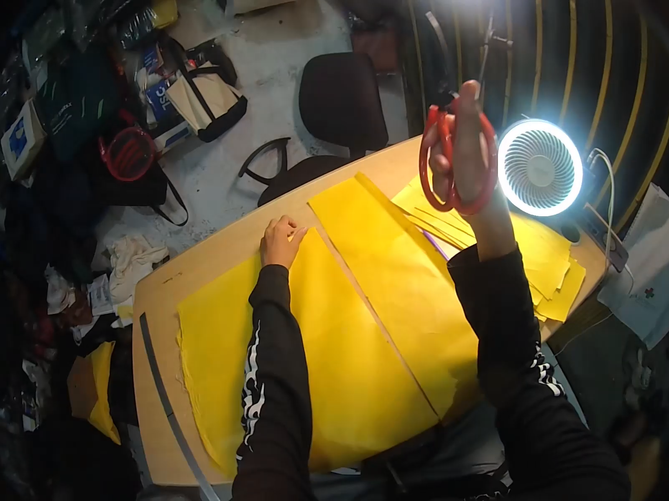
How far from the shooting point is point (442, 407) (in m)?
0.290

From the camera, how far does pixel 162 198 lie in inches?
40.87

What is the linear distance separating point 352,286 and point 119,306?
1.403 meters

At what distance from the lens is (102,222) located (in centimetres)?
99.8

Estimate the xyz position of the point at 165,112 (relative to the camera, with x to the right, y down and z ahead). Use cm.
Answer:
(-64.9, -53.8, 72.5)

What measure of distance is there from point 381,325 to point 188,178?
3.819 feet

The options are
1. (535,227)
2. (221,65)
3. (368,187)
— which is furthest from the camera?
(221,65)

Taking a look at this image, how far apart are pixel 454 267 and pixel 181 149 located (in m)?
1.144

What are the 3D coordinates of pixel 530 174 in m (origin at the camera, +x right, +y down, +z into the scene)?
(0.366, -0.145, 0.363)

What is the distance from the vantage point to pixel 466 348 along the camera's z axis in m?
0.330

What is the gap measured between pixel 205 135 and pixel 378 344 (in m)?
0.931

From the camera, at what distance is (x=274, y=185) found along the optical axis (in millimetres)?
1182

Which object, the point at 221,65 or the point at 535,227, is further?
the point at 221,65

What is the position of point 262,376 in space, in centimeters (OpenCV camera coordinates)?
(-9.9, 17.4, 31.5)

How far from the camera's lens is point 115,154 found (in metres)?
0.667

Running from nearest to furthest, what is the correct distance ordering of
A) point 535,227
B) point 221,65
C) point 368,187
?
point 535,227, point 368,187, point 221,65

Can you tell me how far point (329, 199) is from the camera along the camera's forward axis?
0.577 meters

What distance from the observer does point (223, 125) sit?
34.72 inches

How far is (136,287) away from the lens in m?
0.616

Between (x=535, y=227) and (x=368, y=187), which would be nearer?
(x=535, y=227)

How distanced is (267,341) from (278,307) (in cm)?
6.1

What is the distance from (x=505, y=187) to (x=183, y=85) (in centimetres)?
103.5
